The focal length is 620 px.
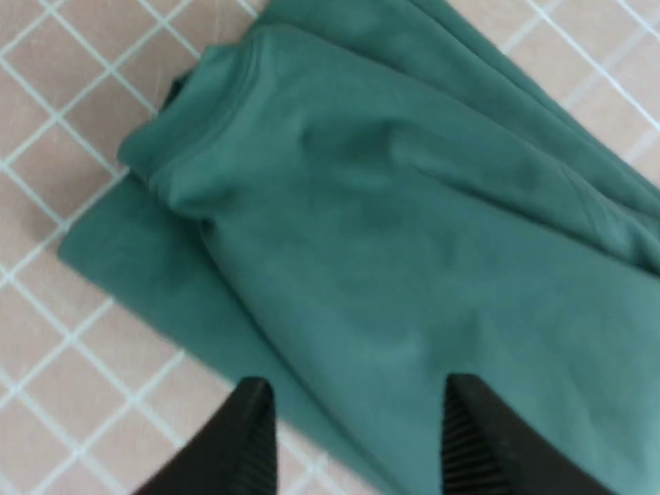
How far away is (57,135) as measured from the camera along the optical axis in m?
0.34

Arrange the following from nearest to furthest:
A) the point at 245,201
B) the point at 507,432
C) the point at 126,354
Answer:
the point at 507,432 < the point at 245,201 < the point at 126,354

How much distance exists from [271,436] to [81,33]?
312 mm

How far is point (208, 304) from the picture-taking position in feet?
1.02

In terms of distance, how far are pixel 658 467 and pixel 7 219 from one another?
356 millimetres

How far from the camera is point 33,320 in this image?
33.5 cm

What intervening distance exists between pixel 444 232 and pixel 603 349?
93 millimetres

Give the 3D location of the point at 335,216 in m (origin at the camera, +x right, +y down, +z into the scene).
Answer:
(0.003, -0.015, 0.314)

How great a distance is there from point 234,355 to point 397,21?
0.662ft

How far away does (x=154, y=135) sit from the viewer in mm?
298

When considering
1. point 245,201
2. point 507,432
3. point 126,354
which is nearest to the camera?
point 507,432

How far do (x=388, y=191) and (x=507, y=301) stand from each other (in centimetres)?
7.9

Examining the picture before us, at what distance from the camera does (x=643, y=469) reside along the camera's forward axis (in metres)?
0.30

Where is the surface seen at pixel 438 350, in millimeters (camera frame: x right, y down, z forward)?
(54, 51, 309)

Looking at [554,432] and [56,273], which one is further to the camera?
[56,273]

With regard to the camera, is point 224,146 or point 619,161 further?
point 619,161

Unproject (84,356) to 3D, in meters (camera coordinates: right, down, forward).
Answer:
(-0.131, 0.058, 0.334)

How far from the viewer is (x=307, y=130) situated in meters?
0.32

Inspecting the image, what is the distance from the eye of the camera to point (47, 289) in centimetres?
33.7

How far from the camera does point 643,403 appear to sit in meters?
0.29

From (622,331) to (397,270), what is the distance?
0.11m

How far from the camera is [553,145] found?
0.34 metres
